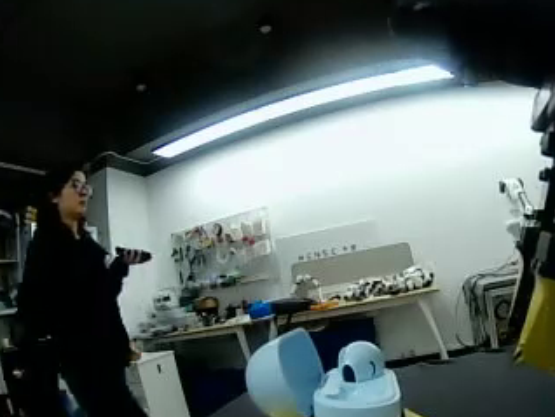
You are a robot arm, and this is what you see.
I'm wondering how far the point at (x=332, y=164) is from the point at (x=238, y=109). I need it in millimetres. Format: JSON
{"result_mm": 1007}
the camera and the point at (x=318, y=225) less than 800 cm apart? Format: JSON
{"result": true}
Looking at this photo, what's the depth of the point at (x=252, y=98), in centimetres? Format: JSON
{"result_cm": 330.7}
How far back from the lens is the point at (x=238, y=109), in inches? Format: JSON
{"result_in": 128.4}
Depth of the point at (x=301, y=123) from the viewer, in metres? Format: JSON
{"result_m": 3.571}
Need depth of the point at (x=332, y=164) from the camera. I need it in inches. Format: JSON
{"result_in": 131.8}
